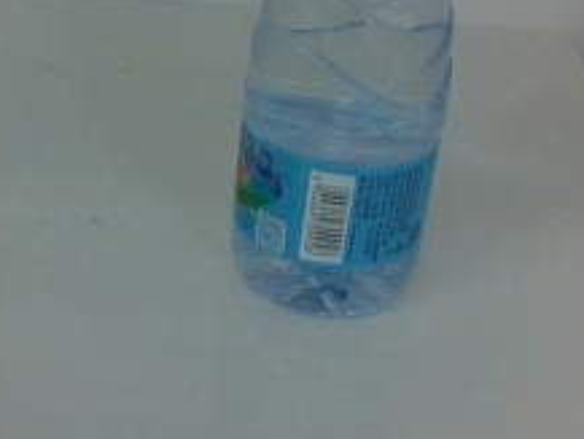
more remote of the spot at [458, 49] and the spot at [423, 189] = The spot at [458, 49]
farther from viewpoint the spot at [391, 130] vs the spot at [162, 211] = The spot at [162, 211]
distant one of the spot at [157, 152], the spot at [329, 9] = The spot at [157, 152]
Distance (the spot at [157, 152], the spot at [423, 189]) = 5 in
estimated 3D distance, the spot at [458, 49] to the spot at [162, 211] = 9 in
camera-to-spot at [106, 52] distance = 23 in
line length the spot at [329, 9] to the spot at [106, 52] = 9 in
